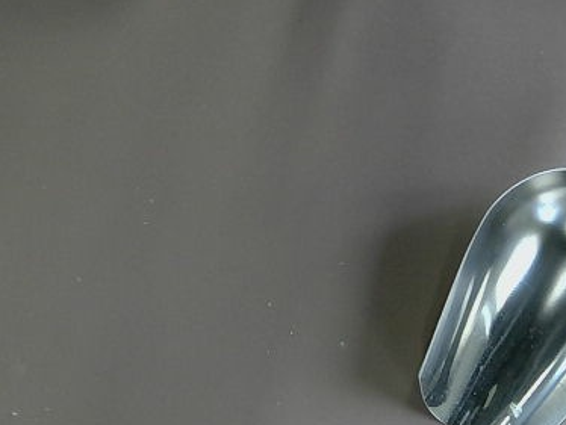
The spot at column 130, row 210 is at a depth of 38.0 centimeters.
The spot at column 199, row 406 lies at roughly 36.1 centimeters from the camera.
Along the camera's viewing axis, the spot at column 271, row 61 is 39.1 centimeters out.
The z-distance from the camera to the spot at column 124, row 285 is 37.3 centimeters.
